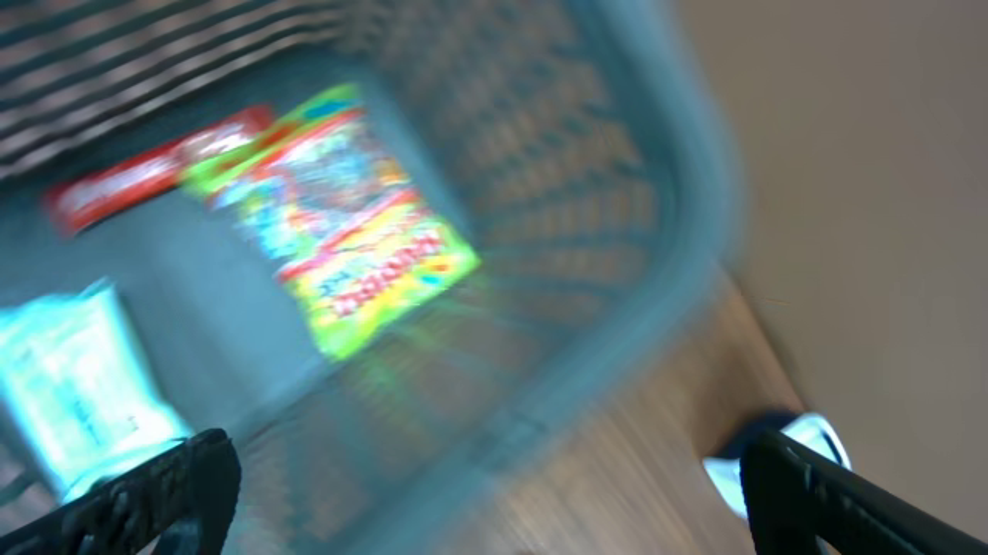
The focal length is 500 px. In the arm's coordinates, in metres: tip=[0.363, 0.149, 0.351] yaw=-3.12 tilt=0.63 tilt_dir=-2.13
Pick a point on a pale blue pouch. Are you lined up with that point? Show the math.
Pale blue pouch: at (70, 384)
Where the gripper would land if it went straight down: (342, 343)
Error right in the image ≈ -0.171 m
Error up in the image ≈ -0.023 m
Image right, in the arm's axes = (cos(yaw), sin(yaw)) = (cos(-3.12), sin(-3.12)) = (-1.000, -0.022)
Image up, in the arm's axes = (-sin(yaw), cos(yaw)) = (0.022, -1.000)
Move = error right × image right + error up × image up = -0.171 × (-1.000, -0.022) + (-0.023) × (0.022, -1.000) = (0.170, 0.027) m
New position = tip + move = (0.363, 0.149) + (0.170, 0.027) = (0.533, 0.176) m
Length of the move = √(0.170² + 0.027²) = 0.172 m
Lined up (within 0.02 m)? 0.172 ≥ 0.02, so no
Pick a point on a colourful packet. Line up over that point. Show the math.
Colourful packet: at (363, 216)
Where the gripper would land if it went straight down: (342, 343)
Error right in the image ≈ 0.012 m
Error up in the image ≈ 0.099 m
Image right, in the arm's axes = (cos(yaw), sin(yaw)) = (cos(-3.12), sin(-3.12)) = (-1.000, -0.022)
Image up, in the arm's axes = (-sin(yaw), cos(yaw)) = (0.022, -1.000)
Move = error right × image right + error up × image up = 0.012 × (-1.000, -0.022) + 0.099 × (0.022, -1.000) = (-0.010, -0.099) m
New position = tip + move = (0.363, 0.149) + (-0.010, -0.099) = (0.353, 0.050) m
Length of the move = √((-0.010)² + (-0.099)²) = 0.100 m
Lined up already (within 0.02 m)? 0.100 ≥ 0.02, so no
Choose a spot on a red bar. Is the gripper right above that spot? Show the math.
Red bar: at (155, 162)
Where the gripper would land if it went straight down: (342, 343)
Error right in the image ≈ -0.132 m
Error up in the image ≈ 0.130 m
Image right, in the arm's axes = (cos(yaw), sin(yaw)) = (cos(-3.12), sin(-3.12)) = (-1.000, -0.022)
Image up, in the arm's axes = (-sin(yaw), cos(yaw)) = (0.022, -1.000)
Move = error right × image right + error up × image up = -0.132 × (-1.000, -0.022) + 0.130 × (0.022, -1.000) = (0.135, -0.127) m
New position = tip + move = (0.363, 0.149) + (0.135, -0.127) = (0.498, 0.022) m
Length of the move = √(0.135² + (-0.127)²) = 0.185 m
Lined up (within 0.02 m)? 0.185 ≥ 0.02, so no
